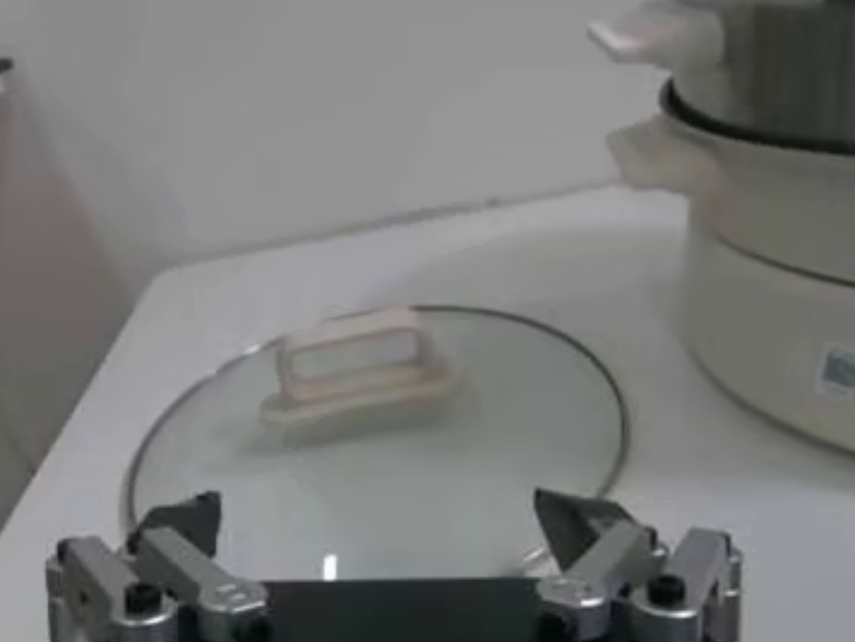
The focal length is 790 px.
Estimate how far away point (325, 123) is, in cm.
72.1
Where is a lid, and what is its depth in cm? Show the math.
Pixel: (375, 436)
Edges: (144, 446), (629, 438)
Size in the image = √((629 − 144)² + (446 − 438)²) = 485 px
Real size ≈ 28.3 cm
Depth = focal length × real size ÷ size in the image = 790 × 28.3 ÷ 485 = 46.1 cm
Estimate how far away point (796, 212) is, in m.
0.327
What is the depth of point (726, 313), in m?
0.388
